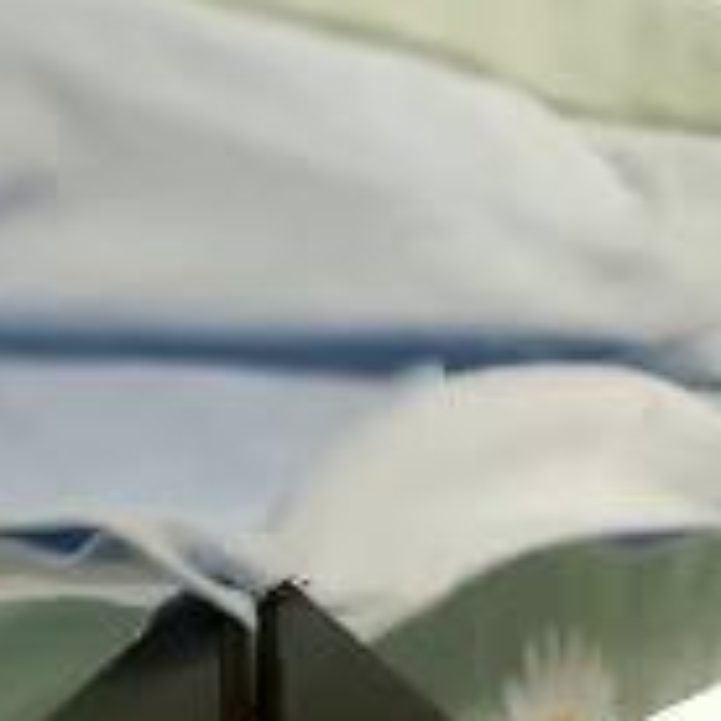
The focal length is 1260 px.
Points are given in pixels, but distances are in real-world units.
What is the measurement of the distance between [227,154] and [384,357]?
4.11 inches

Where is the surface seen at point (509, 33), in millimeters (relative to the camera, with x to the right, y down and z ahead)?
(61, -135, 534)

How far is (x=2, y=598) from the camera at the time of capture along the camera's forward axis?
331 mm

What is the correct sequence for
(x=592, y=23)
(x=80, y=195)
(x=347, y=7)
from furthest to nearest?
(x=592, y=23), (x=347, y=7), (x=80, y=195)

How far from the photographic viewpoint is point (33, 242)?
1.123 ft

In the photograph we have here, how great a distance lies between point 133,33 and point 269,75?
5.9 cm

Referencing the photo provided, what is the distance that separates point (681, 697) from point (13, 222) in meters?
0.46

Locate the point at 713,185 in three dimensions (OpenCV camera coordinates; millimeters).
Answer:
(186, -92, 687)

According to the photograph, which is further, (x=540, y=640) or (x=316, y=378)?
(x=540, y=640)

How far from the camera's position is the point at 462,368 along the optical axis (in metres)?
0.50

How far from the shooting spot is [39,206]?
34.4cm

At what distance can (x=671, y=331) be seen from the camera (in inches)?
25.01

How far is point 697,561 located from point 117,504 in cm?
40.3

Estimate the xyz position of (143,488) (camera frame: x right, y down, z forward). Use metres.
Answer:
(-0.065, 0.039, 0.374)

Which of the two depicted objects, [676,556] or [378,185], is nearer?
[378,185]

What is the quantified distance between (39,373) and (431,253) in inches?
7.21

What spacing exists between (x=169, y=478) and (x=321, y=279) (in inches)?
3.69

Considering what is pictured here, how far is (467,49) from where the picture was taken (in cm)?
50.9

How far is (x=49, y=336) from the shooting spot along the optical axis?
34.7 cm

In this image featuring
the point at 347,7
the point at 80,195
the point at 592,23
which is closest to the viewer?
the point at 80,195

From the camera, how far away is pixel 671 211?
64.7 cm

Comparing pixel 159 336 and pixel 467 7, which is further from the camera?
pixel 467 7

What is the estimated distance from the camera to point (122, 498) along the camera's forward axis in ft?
1.21
